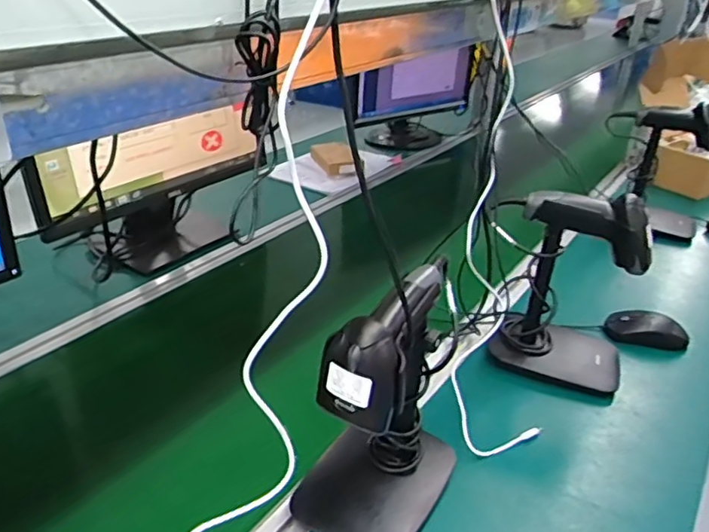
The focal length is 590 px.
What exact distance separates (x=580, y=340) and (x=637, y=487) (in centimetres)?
24.1

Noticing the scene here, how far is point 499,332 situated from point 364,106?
3.188 ft

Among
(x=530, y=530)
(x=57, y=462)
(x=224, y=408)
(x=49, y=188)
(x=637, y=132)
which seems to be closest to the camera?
(x=530, y=530)

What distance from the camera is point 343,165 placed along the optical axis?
142.7 centimetres

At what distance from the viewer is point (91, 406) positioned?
0.993 m

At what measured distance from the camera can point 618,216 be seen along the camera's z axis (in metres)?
0.706

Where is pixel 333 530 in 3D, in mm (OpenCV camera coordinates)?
(-20, 251, 562)

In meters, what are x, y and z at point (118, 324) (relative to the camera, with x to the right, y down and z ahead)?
(-0.405, 0.100, 1.006)

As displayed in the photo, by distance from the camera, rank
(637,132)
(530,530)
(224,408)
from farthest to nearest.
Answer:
1. (637,132)
2. (224,408)
3. (530,530)

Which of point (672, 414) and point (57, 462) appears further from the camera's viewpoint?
point (57, 462)

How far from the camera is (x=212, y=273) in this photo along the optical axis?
41.24 inches

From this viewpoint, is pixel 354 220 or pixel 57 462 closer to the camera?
pixel 57 462

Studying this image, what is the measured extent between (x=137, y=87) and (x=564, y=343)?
63.6 cm

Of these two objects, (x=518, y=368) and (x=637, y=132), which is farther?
(x=637, y=132)

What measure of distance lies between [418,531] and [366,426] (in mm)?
158

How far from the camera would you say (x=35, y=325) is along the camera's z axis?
2.848 feet

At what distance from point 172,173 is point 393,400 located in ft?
2.351

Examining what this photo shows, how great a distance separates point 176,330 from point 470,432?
1.919 ft

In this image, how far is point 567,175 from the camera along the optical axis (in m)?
1.437

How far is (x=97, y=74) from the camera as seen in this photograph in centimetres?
45.3

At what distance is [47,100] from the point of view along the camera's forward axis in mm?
432

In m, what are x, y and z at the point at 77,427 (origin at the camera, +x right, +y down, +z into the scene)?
(-0.466, 0.271, 0.981)

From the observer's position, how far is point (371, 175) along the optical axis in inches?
63.37
